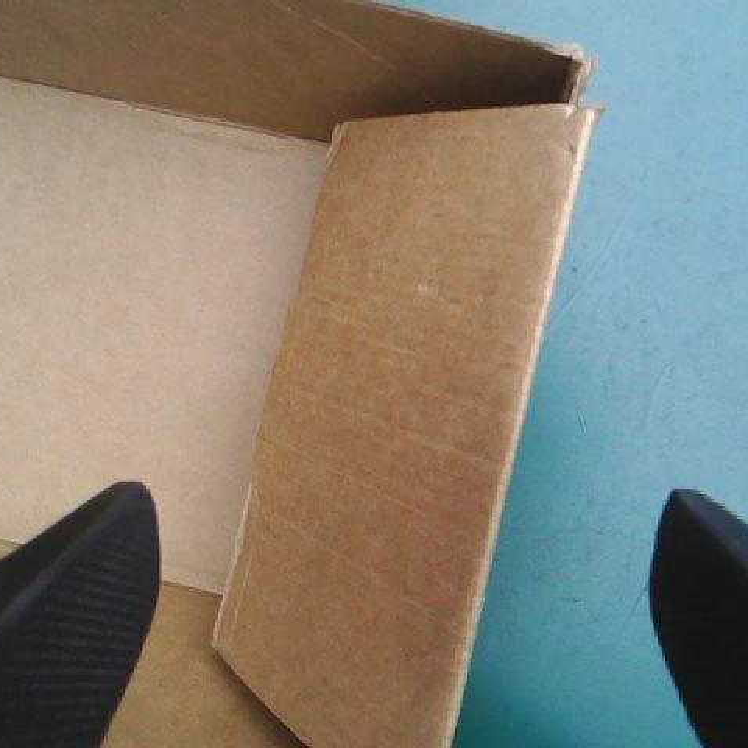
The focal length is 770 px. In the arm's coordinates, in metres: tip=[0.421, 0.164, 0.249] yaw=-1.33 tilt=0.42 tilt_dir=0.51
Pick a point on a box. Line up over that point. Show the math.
Box: pixel (122, 310)
Going straight down, the gripper lands at: (451, 445)
Gap right in the image ≈ -0.127 m
Gap up in the image ≈ 0.048 m
Image right, in the arm's axes = (cos(yaw), sin(yaw)) = (cos(-1.33), sin(-1.33)) = (0.238, -0.971)
Image up, in the arm's axes = (-sin(yaw), cos(yaw)) = (0.971, 0.238)
Move = gap right · image right + gap up · image up = -0.127 · (0.238, -0.971) + 0.048 · (0.971, 0.238) = (0.016, 0.135) m
Target = tip + move = (0.421, 0.164) + (0.016, 0.135) = (0.437, 0.299) m
Length of the move = √(0.016² + 0.135²) = 0.136 m
Lined up before moving (within 0.02 m)? 0.136 ≥ 0.02, so no
